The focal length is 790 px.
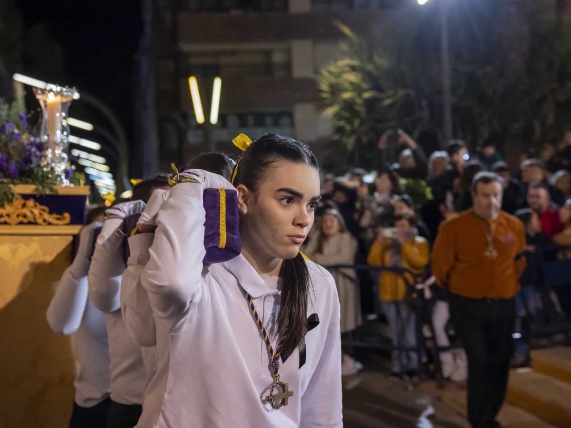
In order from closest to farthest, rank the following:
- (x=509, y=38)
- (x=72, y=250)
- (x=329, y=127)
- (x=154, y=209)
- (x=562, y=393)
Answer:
1. (x=154, y=209)
2. (x=72, y=250)
3. (x=562, y=393)
4. (x=509, y=38)
5. (x=329, y=127)

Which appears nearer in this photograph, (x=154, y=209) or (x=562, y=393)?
(x=154, y=209)

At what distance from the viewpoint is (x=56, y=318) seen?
153 inches

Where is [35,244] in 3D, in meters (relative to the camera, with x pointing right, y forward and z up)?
(-1.57, 4.91, -0.19)

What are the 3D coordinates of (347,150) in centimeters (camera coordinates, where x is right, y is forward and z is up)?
(196, 2471, 200)

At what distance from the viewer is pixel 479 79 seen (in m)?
21.2

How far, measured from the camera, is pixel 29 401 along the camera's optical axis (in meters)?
4.84

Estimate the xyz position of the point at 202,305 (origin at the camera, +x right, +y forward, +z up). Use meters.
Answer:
(-0.25, 2.39, -0.28)

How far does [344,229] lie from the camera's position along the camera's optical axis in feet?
31.8

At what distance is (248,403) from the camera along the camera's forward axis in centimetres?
239

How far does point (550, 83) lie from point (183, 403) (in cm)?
1921

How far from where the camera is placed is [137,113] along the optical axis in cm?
5956

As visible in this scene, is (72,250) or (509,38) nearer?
(72,250)

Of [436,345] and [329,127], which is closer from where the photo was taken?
[436,345]

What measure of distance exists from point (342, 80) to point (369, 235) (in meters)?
15.3

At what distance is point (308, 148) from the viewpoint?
262cm

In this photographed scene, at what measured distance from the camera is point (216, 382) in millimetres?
2367

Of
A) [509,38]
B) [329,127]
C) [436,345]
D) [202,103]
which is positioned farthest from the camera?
[329,127]

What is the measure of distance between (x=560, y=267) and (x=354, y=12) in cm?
2930

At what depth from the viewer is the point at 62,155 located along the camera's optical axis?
5.14 meters

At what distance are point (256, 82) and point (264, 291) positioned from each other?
112ft

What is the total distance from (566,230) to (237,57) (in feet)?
95.5

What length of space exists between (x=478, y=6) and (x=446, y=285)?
16540mm
